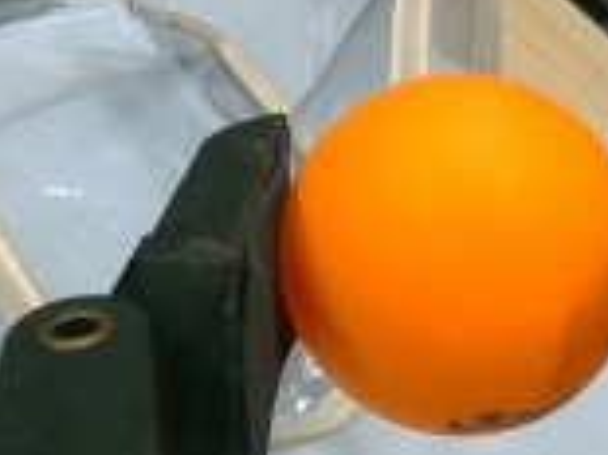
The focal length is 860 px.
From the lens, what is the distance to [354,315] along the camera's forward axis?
0.084 m

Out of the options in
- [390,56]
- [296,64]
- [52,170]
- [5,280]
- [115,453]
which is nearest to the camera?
[115,453]

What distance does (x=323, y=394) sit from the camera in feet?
1.116

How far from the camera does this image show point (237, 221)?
7.9 centimetres

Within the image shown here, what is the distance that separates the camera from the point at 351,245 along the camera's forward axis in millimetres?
84

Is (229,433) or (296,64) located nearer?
(229,433)

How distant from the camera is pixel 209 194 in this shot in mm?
85

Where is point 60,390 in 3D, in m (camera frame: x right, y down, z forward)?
(-0.017, 0.011, 0.065)

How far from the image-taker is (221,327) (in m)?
0.074

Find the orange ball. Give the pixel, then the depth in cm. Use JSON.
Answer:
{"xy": [460, 249], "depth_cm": 8.0}

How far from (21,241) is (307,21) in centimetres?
18.6

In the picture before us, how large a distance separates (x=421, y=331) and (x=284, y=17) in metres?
0.397

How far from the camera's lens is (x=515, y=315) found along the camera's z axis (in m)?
0.080

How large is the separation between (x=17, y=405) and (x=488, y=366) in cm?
4.2

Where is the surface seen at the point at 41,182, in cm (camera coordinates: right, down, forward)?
(-11.6, -2.1, 39.4)

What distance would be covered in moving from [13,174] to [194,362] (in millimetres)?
344

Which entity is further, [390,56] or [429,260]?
[390,56]

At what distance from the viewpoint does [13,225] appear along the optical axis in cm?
38.0
